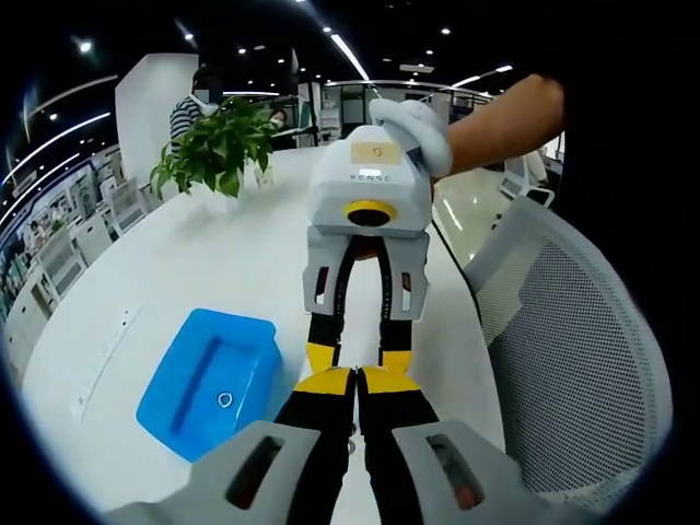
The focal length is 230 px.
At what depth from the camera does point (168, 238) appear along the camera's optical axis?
1.664 ft

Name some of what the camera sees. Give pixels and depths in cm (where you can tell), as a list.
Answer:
- mesh chair (580, 329)
- blue container (209, 377): 21.0 cm

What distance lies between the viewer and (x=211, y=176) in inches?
18.50

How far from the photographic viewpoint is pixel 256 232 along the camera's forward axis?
494 millimetres

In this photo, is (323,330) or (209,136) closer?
(323,330)

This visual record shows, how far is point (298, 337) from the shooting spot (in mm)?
269

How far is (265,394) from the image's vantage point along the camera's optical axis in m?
0.20

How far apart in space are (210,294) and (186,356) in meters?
0.14

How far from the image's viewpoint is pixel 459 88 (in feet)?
13.98

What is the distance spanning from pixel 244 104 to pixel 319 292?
628mm

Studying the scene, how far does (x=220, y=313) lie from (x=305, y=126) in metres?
1.89

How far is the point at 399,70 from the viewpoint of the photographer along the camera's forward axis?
4.02 m

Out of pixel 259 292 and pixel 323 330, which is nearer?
pixel 323 330

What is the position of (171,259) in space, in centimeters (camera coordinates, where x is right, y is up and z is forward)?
(-43.5, 0.9, 42.1)

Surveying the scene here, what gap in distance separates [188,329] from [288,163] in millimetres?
1106

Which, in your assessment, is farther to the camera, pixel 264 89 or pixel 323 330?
pixel 264 89

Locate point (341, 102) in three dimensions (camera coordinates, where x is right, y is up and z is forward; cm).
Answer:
(-33.8, 427.8, 504.3)

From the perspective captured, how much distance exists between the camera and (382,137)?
4.29 inches
